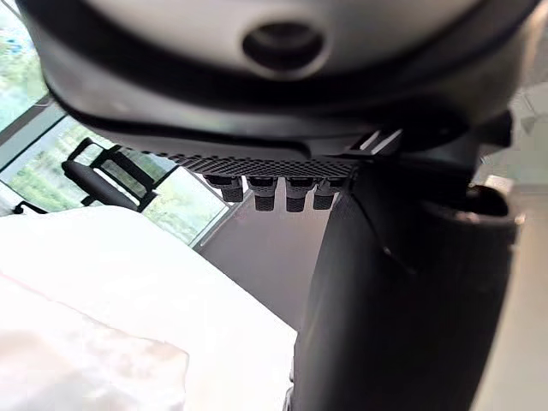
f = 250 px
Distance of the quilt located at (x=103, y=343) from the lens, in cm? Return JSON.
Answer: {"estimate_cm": 28}
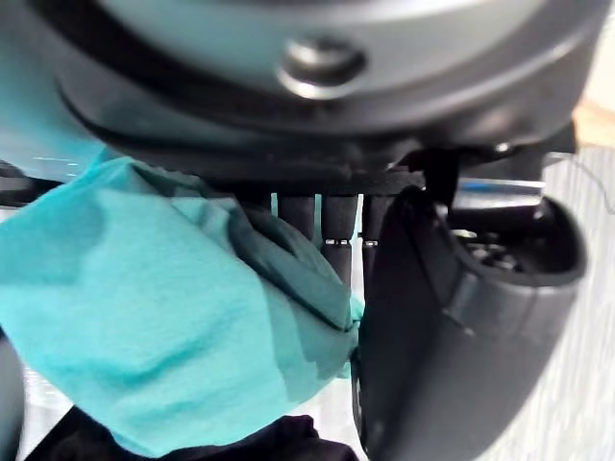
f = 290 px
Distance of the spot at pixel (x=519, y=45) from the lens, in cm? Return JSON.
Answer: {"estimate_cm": 4}
